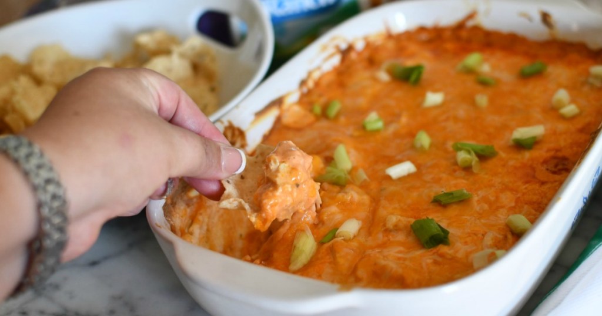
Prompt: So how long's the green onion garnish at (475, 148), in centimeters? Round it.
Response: 3

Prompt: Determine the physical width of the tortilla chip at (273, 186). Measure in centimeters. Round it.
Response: 5

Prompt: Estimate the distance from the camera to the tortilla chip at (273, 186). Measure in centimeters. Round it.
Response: 46

